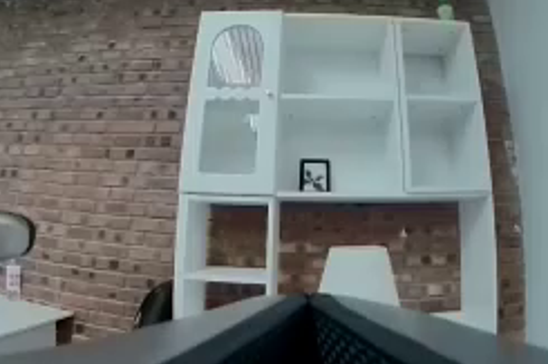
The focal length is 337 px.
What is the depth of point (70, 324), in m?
1.149
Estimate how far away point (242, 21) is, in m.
1.150
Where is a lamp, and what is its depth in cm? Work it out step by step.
Location: (354, 273)
Opposite edges: (326, 265), (394, 277)
Size in the image = √((394 - 326)² + (277 - 265)²) = 69 px
Real size ≈ 17.0 cm
Depth = focal length × real size / size in the image = 337 × 17.0 / 69 = 83.0 cm
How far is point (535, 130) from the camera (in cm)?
122.3
